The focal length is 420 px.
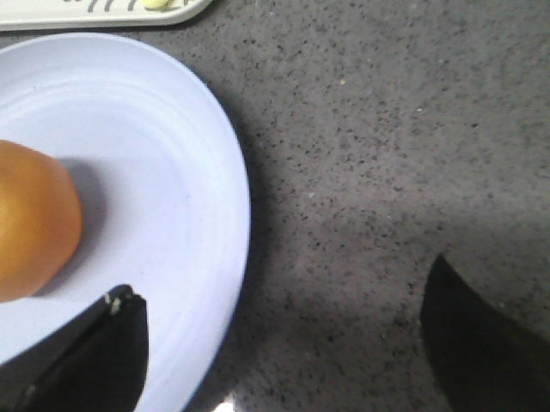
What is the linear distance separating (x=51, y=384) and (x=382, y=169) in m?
0.17

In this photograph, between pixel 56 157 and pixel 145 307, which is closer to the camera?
pixel 145 307

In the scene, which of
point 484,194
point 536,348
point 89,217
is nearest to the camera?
point 536,348

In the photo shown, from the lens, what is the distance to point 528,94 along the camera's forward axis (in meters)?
0.20

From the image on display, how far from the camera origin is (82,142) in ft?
0.78

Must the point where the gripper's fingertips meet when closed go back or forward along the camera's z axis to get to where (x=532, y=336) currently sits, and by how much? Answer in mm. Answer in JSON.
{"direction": "back", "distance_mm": 34}

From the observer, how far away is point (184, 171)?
0.22 metres

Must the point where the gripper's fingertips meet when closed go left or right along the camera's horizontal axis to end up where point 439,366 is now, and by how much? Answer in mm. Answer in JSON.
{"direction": "right", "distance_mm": 39}

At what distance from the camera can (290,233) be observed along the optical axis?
202 mm

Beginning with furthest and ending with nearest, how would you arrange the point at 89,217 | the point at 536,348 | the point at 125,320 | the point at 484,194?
the point at 89,217, the point at 484,194, the point at 125,320, the point at 536,348

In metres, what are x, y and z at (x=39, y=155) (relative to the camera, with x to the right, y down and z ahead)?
(-0.107, -0.019, 0.196)

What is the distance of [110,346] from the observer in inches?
3.77

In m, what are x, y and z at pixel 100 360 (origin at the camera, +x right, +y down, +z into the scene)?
(-0.037, 0.035, 0.091)

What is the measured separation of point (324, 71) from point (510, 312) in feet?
0.48

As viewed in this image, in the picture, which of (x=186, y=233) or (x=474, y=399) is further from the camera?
(x=186, y=233)

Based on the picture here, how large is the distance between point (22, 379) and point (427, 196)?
171 millimetres

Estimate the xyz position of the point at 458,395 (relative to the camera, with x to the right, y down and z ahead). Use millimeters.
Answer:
(42, 45, 96)

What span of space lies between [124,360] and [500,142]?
183mm

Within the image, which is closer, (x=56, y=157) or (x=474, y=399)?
(x=474, y=399)

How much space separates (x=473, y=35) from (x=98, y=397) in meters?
0.23

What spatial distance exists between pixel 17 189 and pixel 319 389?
151 mm

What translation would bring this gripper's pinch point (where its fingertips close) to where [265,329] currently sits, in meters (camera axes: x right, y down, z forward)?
(-0.006, 0.027, 0.073)

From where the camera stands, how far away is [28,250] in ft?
0.58

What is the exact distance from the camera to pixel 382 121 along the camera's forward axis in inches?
8.40

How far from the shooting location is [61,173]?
0.20 metres

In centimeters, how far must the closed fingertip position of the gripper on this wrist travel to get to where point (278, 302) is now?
7.7

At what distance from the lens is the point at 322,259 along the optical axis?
0.20m
